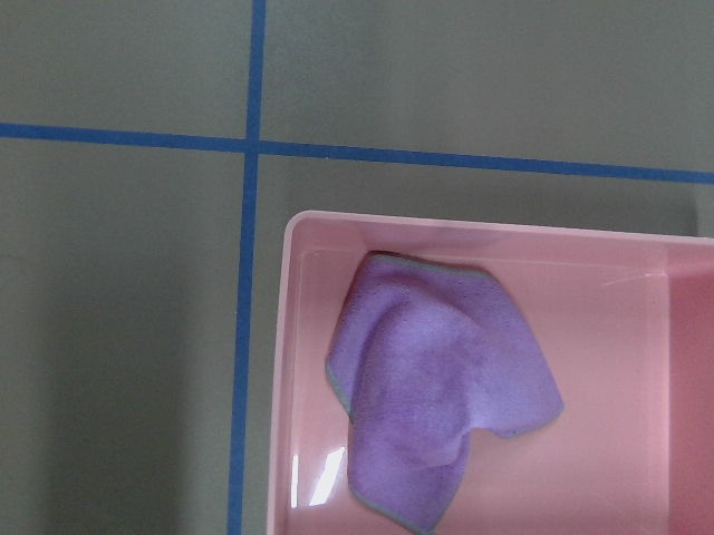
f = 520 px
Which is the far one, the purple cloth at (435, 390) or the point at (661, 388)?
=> Seen from the camera, of the purple cloth at (435, 390) and the point at (661, 388) the further one is the point at (661, 388).
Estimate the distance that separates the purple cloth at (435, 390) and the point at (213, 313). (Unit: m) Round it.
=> A straight line from the purple cloth at (435, 390) to the point at (213, 313) would be 0.17 meters long.
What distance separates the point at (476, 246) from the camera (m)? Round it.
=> From where the picture was taken, the point at (476, 246) is about 0.36 meters away.
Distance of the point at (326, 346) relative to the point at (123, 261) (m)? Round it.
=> The point at (326, 346) lies at a distance from the point at (123, 261) of about 0.16 meters.
